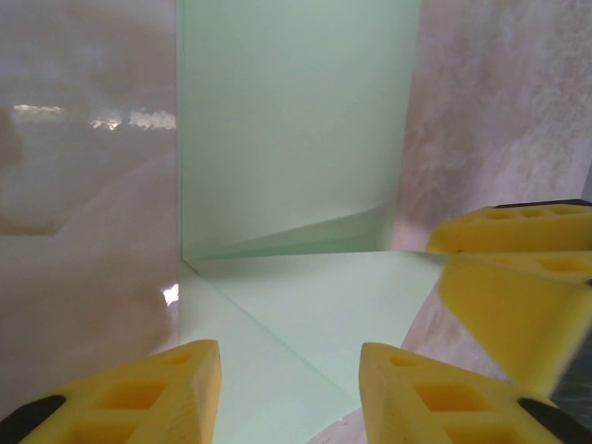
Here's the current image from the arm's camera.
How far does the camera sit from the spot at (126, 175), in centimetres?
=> 8.0cm.
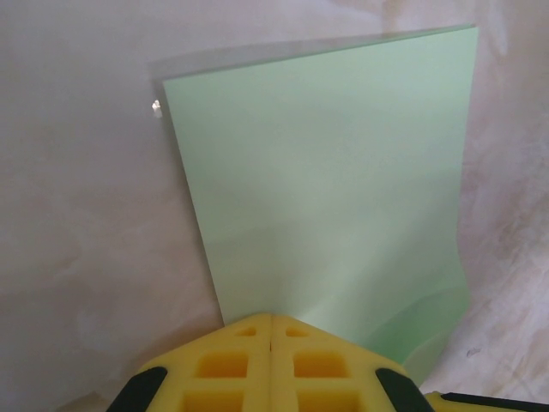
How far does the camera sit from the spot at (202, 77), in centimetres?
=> 6.7cm.
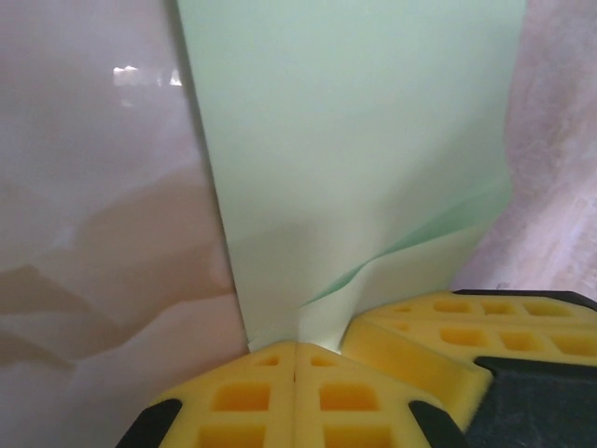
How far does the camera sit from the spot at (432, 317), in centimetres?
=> 9.2cm.
